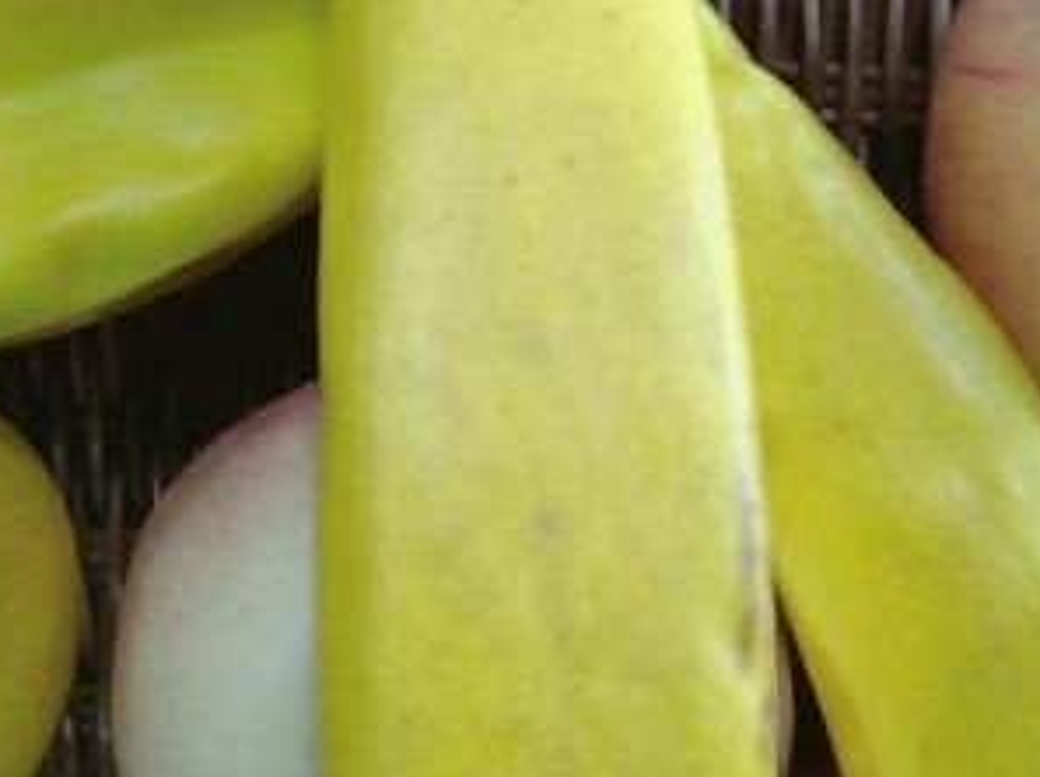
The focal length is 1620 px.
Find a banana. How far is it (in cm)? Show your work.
Pixel: (548, 705)
Endpoints: (324, 458), (755, 455)
Size in pixels = √((755 - 324)² + (458 - 455)²) = 431 px
Physical size ≈ 3.5 cm
Distance = focal length × physical size / size in pixels = 1620 × 3.5 / 431 = 13.2 cm
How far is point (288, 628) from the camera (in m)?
0.162
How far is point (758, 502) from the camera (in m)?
0.132
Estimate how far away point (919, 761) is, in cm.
15.9
